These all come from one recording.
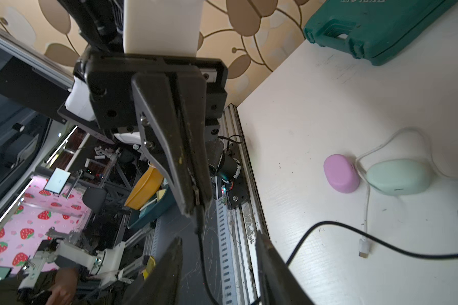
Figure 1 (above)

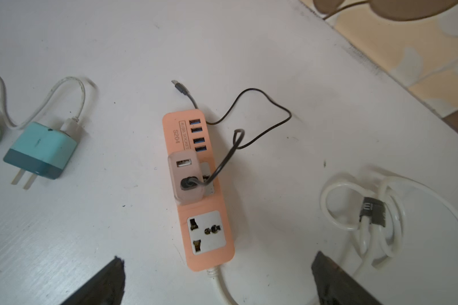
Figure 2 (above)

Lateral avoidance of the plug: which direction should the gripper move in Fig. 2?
right

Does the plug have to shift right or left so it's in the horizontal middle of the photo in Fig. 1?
left

